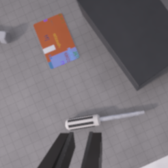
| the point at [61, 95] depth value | 0.345 metres |
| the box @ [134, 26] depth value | 0.291 metres |
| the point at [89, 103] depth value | 0.332 metres |
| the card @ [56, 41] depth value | 0.364 metres |
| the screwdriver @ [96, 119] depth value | 0.305 metres |
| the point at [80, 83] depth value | 0.341 metres |
